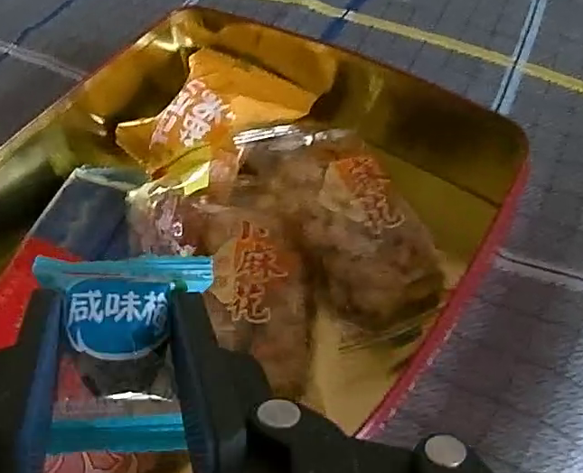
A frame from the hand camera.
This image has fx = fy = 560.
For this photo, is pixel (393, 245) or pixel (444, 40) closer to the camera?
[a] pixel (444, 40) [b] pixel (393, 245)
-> [b]
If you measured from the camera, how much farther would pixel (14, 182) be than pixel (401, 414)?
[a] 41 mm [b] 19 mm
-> [a]
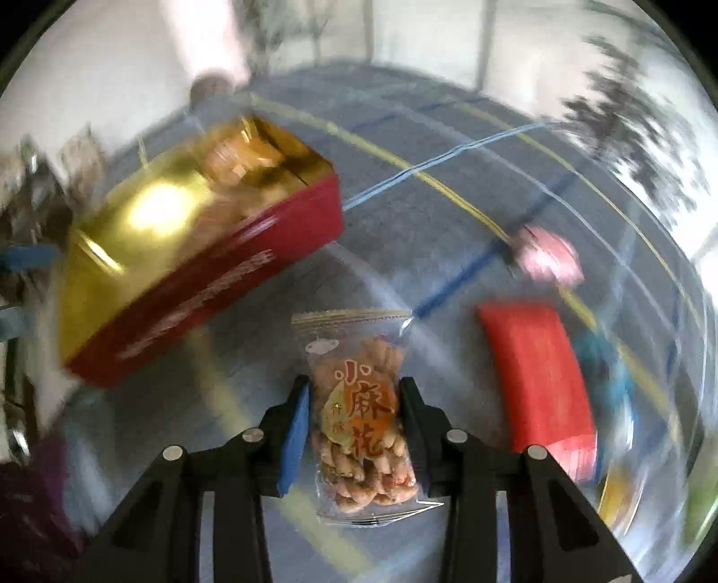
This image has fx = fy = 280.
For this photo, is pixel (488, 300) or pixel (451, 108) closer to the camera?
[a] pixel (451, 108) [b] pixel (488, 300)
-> [b]
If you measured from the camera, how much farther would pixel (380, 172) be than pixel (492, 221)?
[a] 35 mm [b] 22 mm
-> [a]
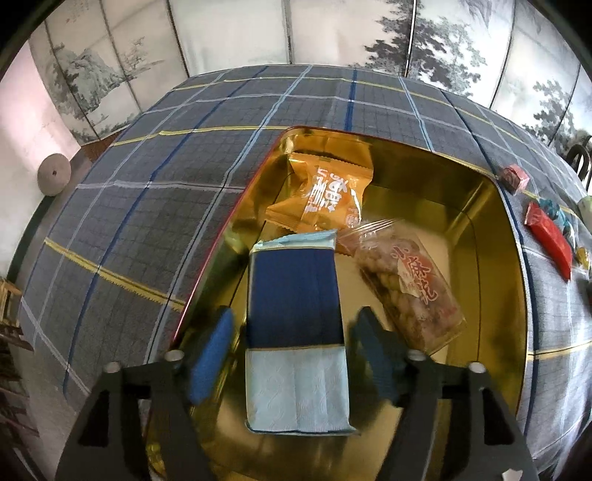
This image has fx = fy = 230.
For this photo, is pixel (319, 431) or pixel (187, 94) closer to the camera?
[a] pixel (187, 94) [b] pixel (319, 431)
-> [b]
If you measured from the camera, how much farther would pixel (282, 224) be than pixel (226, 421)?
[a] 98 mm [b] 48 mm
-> [b]
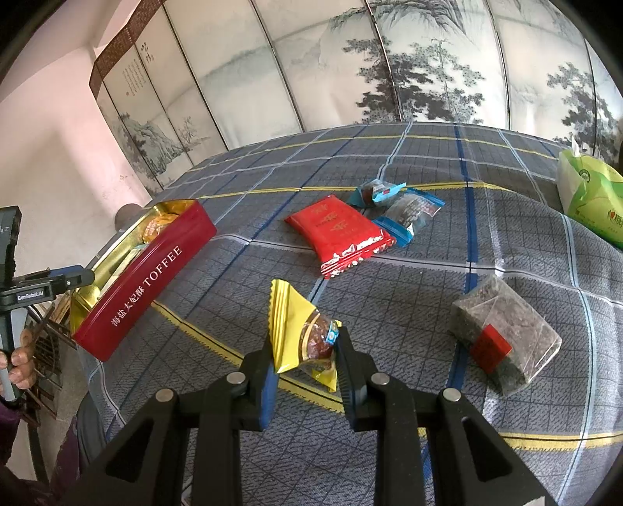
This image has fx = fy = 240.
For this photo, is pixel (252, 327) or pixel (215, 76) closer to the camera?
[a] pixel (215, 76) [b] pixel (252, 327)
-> [b]
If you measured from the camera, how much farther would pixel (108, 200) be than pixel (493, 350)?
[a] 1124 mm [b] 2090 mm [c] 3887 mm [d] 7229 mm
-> [b]
